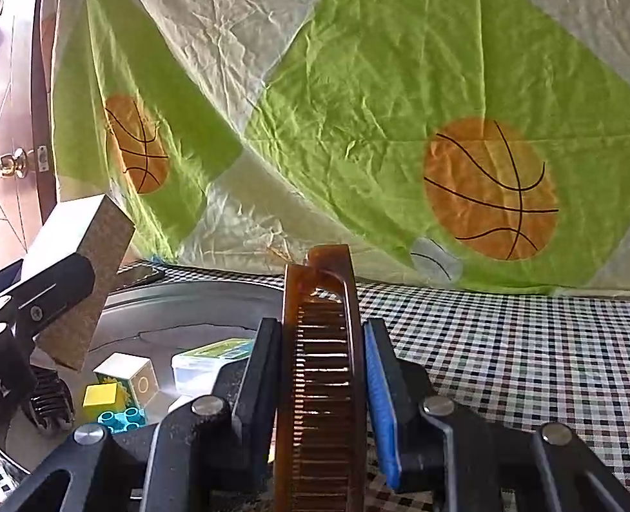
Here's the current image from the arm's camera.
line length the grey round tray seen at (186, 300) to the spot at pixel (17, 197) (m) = 0.661
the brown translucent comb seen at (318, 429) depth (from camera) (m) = 0.099
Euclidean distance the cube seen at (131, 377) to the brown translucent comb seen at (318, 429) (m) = 0.214
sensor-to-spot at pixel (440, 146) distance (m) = 0.399
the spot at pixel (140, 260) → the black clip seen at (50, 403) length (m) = 0.476
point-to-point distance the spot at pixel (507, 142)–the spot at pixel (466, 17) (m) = 0.143
